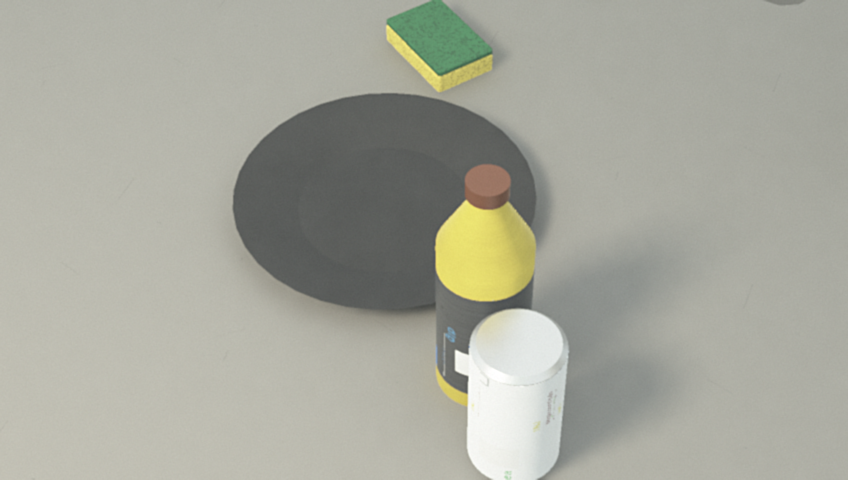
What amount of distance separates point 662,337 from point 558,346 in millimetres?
187

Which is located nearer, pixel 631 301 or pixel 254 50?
pixel 631 301

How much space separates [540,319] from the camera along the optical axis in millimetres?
1060

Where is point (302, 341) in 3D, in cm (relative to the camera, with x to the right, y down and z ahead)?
(-9.3, 7.8, 120.5)

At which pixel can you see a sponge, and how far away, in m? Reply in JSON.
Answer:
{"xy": [439, 44], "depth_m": 1.406}

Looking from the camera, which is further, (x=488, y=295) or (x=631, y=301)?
(x=631, y=301)

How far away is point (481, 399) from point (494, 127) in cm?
34.9

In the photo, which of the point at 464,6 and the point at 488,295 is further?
the point at 464,6

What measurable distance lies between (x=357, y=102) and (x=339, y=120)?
24mm

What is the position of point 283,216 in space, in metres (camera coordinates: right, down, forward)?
(-0.115, -0.019, 1.285)

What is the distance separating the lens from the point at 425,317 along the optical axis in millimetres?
1221

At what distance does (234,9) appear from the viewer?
148.2 cm

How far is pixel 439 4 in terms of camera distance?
1444 millimetres

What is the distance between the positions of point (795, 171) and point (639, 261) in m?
0.17

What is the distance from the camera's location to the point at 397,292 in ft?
4.00

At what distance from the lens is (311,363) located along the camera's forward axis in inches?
46.88

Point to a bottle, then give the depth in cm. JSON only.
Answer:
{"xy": [478, 271], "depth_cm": 105.5}

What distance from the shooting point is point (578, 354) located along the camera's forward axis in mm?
1195

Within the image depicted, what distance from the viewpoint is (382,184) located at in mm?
1315
